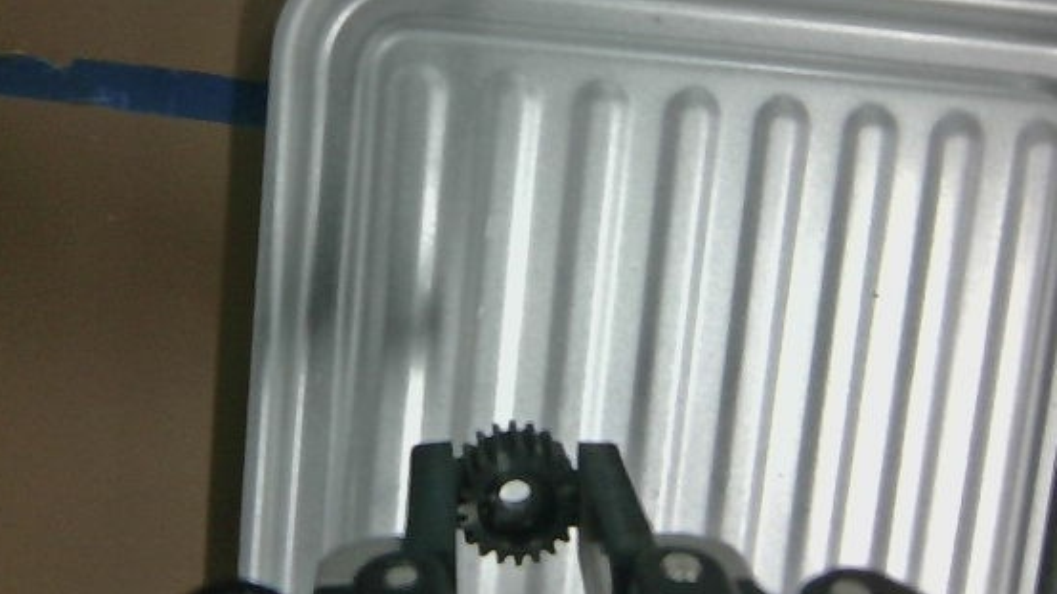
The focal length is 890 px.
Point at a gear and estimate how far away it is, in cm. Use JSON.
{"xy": [518, 478], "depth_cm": 14.7}
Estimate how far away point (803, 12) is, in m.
0.194
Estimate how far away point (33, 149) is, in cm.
18.9
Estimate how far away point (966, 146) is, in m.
0.201
